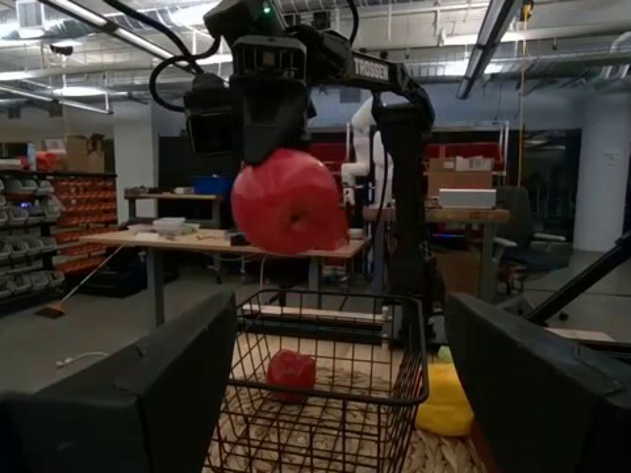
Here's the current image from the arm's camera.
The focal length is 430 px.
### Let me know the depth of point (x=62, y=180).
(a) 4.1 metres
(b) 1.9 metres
(a)

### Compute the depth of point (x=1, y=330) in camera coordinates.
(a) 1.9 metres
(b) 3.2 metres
(b)

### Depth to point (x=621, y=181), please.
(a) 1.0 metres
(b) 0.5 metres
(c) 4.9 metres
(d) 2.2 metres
(c)

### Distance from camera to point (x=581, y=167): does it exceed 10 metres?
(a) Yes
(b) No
(b)

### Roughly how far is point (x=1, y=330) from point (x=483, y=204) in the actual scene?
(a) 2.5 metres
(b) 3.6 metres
(b)

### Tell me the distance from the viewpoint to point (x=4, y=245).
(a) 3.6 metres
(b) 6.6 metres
(a)

